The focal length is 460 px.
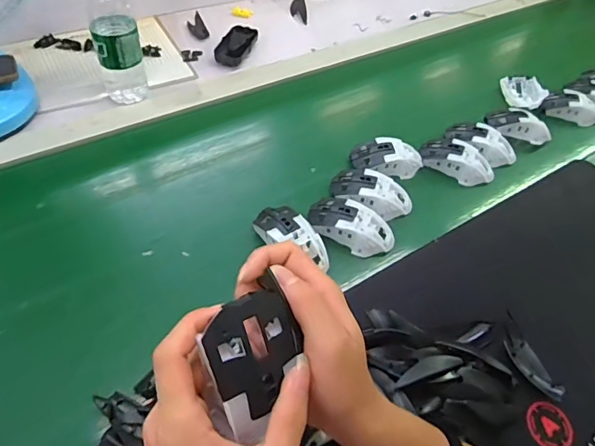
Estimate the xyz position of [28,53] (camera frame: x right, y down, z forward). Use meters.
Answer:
(-0.456, -0.288, 0.773)

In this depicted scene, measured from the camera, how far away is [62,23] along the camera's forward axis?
83.0 cm

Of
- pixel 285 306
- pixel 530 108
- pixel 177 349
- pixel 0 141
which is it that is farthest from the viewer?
pixel 530 108

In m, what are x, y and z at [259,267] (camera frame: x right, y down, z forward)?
(-0.024, 0.028, 0.299)

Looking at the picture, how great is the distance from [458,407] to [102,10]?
2.166ft

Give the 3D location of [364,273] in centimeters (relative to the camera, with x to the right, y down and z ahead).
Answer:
(8.7, 6.5, 59.8)

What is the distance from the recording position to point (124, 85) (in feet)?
2.388

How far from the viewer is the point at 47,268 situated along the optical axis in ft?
3.466

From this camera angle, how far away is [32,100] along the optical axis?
68.1cm

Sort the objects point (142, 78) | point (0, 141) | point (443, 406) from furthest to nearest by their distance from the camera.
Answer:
point (142, 78)
point (0, 141)
point (443, 406)

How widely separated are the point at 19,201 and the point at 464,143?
907 mm

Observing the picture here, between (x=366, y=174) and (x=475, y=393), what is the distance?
0.308m

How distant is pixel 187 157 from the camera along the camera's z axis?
0.679m

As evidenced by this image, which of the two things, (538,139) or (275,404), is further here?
(538,139)

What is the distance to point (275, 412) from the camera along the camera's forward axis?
0.843 ft

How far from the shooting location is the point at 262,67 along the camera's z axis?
2.671 ft

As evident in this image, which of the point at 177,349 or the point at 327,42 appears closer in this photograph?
the point at 177,349

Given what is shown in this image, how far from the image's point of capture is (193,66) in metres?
0.799

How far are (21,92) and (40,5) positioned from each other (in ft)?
0.808

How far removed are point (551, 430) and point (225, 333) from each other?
0.425 m

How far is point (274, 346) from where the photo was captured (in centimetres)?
27.2

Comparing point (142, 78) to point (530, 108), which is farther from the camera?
point (530, 108)

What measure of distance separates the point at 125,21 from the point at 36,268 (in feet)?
2.087
